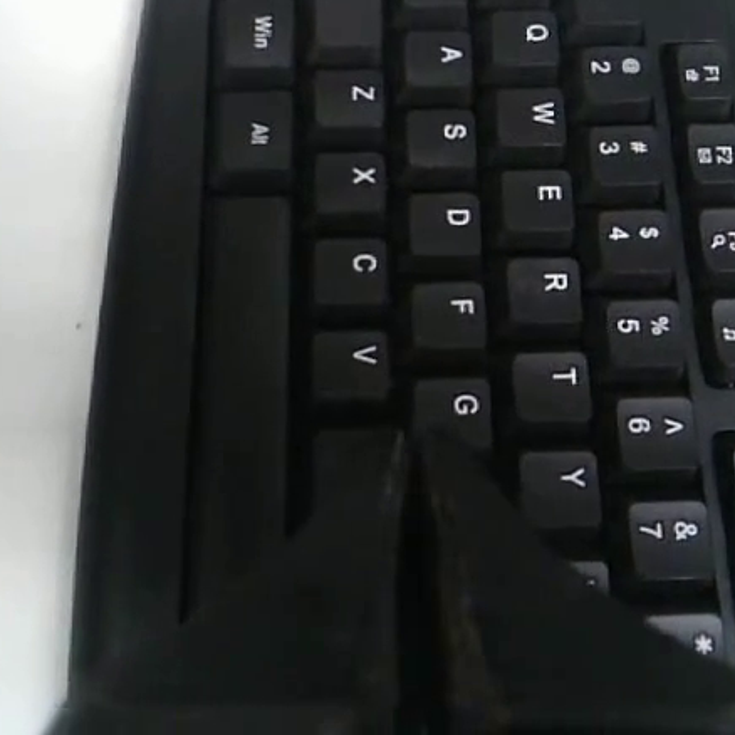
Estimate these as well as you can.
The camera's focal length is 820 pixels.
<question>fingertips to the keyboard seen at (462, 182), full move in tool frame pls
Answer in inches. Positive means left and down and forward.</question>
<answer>[-0.4, -1.4, 2.6]</answer>
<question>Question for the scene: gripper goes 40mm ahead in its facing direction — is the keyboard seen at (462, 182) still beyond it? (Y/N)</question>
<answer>Y.</answer>
